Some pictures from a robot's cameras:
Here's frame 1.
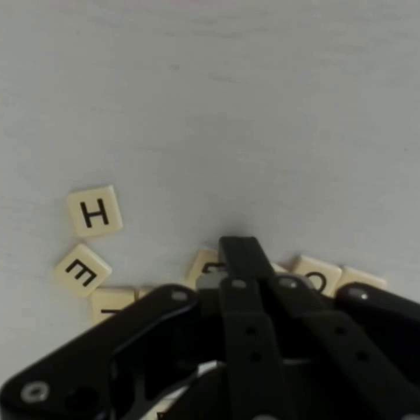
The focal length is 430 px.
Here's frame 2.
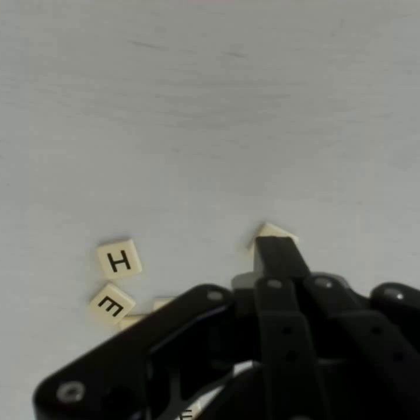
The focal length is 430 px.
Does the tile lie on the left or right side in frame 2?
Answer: left
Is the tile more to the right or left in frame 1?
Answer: left
